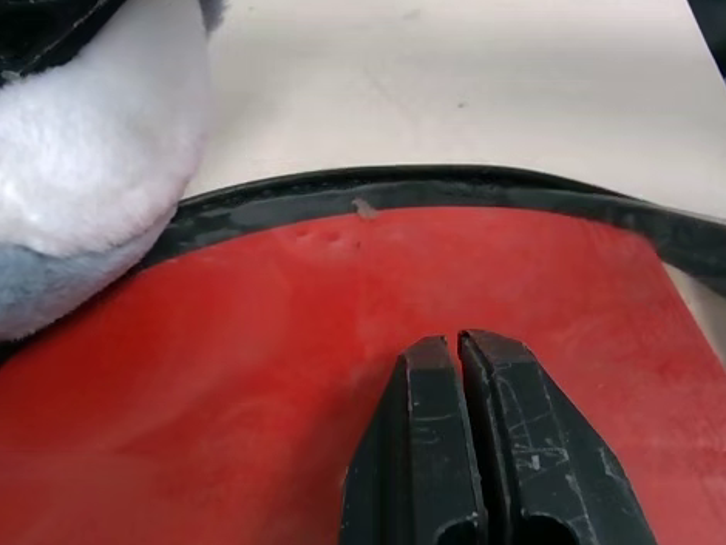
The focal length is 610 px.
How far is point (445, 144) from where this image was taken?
177 mm

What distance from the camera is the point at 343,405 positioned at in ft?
0.349

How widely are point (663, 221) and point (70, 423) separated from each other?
12.3 centimetres

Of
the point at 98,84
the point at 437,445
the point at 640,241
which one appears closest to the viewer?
the point at 437,445

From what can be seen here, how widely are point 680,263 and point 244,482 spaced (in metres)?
0.096

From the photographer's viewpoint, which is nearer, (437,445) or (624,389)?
(437,445)

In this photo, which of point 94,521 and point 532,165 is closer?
point 94,521

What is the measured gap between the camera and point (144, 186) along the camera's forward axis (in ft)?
0.345

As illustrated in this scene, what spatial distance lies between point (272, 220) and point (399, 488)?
0.086 m

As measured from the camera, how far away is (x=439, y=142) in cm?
17.8

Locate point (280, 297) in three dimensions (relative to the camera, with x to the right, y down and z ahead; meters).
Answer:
(-0.016, 0.005, 0.123)

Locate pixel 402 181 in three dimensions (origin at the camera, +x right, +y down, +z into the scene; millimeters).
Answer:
(9, -21, 143)

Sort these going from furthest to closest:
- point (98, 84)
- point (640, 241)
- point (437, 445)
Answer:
point (640, 241), point (98, 84), point (437, 445)

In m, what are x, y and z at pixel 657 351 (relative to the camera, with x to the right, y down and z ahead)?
(0.055, 0.015, 0.111)

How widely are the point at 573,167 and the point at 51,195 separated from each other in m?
0.133

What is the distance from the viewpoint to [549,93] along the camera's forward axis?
0.646 ft

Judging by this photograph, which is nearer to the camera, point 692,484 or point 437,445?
point 437,445

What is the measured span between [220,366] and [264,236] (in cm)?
3.3

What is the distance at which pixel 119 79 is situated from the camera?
9.6cm

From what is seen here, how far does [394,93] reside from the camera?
0.640ft

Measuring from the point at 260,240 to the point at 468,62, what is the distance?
0.115m

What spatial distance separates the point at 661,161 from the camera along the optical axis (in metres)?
0.174

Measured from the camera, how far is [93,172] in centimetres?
9.6
